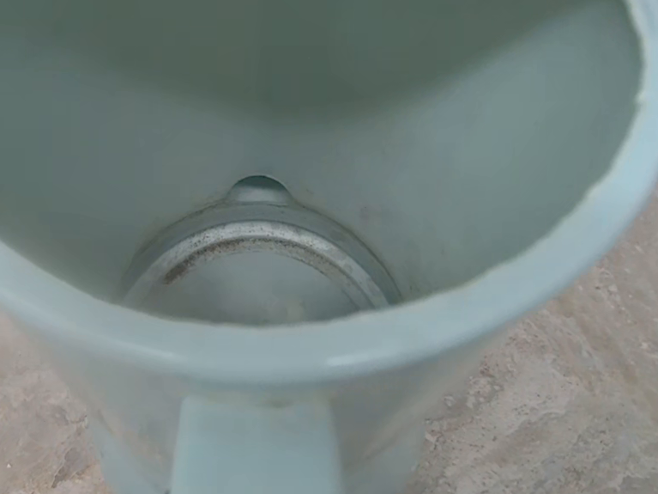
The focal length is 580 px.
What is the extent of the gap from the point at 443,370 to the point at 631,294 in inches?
13.18

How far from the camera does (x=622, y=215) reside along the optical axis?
0.07 m

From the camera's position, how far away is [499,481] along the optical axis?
0.30 m

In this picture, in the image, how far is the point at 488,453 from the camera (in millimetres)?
308

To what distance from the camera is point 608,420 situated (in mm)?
322

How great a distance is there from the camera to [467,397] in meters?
0.32

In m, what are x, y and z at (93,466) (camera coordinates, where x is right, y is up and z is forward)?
(-0.119, -0.101, 0.286)

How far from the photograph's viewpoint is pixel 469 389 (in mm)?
325

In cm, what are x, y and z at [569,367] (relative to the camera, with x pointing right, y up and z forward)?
(12.3, -5.7, 33.6)

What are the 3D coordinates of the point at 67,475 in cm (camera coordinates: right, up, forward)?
(-13.1, -10.4, 28.2)

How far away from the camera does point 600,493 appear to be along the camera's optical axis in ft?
0.99

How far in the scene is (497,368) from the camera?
0.33 m

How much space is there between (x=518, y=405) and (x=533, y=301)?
275mm

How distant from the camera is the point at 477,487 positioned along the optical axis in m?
0.30
